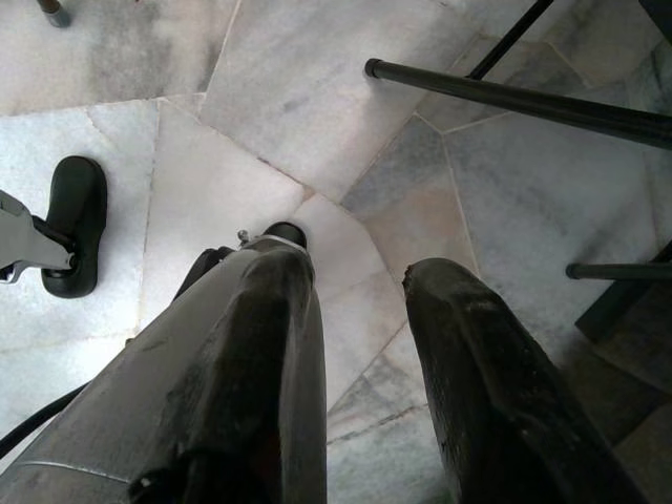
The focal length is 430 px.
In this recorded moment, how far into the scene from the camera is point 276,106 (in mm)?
592

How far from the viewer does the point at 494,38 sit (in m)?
0.594

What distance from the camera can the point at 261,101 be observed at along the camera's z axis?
58.9 cm

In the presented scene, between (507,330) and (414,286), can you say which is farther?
(414,286)

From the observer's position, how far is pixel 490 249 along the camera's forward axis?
0.639 metres

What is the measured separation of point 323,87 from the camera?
1.941 feet

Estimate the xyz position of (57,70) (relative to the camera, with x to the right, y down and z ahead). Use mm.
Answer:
(-366, -237, 567)

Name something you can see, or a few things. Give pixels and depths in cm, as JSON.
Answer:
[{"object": "pale marble floor tiles", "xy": [251, 96], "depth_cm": 58.7}]

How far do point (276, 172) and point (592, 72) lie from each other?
49.1cm

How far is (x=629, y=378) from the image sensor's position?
516 millimetres

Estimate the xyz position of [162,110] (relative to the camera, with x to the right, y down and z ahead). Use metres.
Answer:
(-0.231, -0.188, 0.583)

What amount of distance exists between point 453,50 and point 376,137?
0.163 meters

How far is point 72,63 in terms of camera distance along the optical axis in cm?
56.7

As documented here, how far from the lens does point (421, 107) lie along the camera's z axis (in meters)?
0.604

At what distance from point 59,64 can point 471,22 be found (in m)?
0.572

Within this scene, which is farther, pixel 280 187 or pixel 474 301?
pixel 280 187

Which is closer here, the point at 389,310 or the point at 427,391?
the point at 427,391

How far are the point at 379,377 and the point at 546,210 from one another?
0.365 meters
